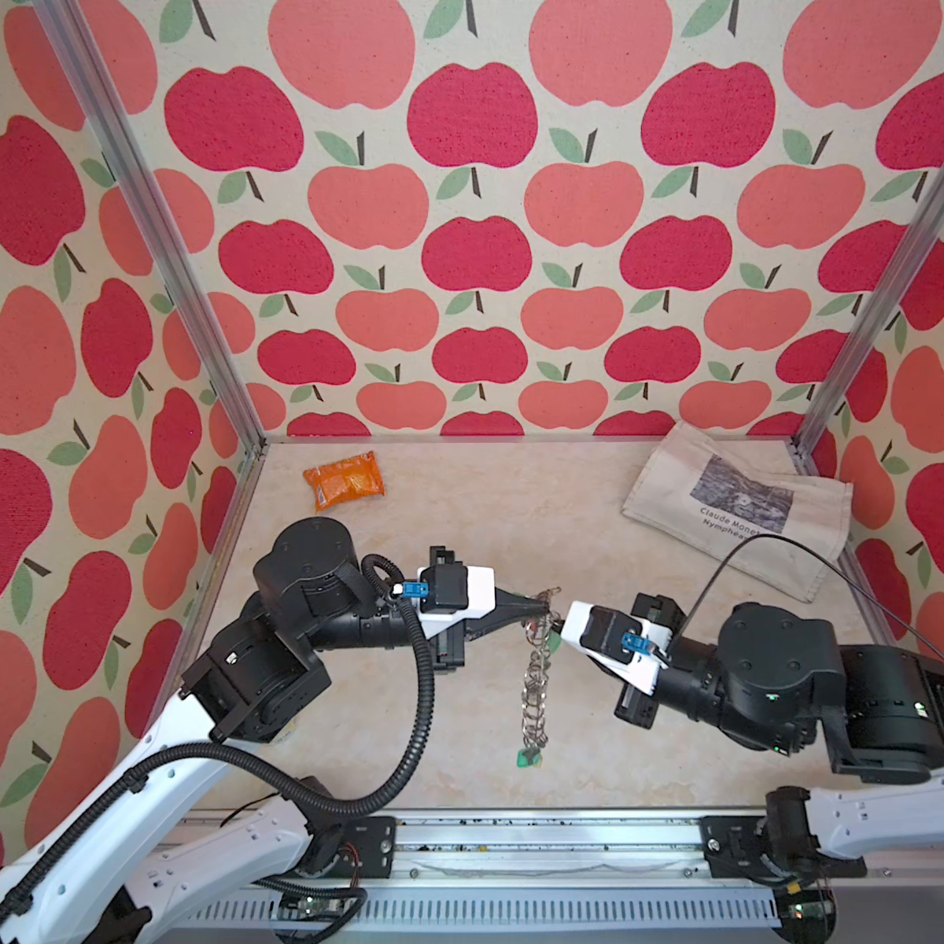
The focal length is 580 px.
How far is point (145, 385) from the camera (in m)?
0.914
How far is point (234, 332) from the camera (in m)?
1.089
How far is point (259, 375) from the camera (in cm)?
116.3
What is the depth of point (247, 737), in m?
0.429
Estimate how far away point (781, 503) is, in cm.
102.4
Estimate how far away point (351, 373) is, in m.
1.154
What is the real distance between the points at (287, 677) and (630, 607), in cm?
27.1
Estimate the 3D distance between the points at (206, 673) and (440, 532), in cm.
68.1
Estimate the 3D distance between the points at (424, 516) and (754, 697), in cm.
82.7
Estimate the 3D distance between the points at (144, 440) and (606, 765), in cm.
85.9
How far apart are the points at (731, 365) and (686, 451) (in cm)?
19.2
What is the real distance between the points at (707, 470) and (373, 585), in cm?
79.8
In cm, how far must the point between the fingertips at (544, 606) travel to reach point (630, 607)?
7.6
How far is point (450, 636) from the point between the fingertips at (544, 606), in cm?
9.2
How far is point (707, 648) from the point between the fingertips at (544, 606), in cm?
13.6
